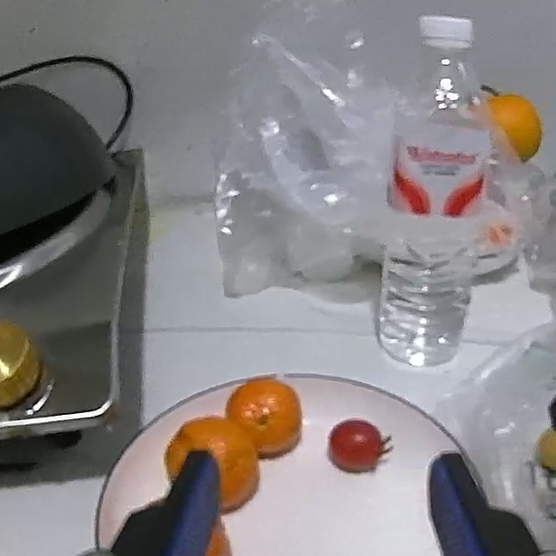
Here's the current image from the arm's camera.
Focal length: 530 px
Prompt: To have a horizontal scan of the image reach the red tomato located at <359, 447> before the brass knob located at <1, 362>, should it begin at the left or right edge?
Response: right

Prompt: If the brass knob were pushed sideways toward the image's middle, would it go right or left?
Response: right

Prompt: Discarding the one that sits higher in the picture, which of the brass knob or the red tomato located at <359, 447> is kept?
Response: the red tomato

